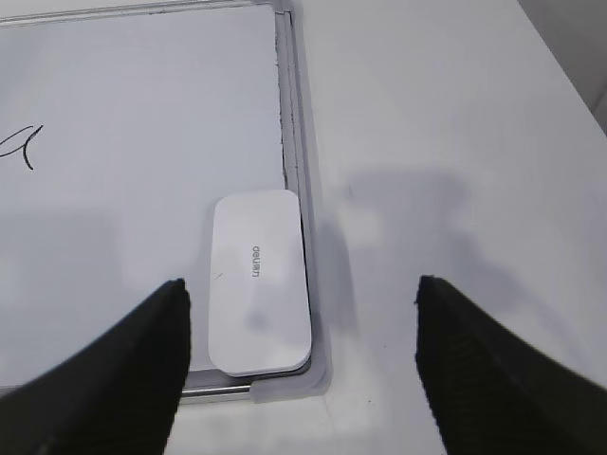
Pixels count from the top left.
Operator: How wide does the eraser measure?
a) 0.062 meters
b) 0.037 meters
c) 0.022 meters
Robot: a
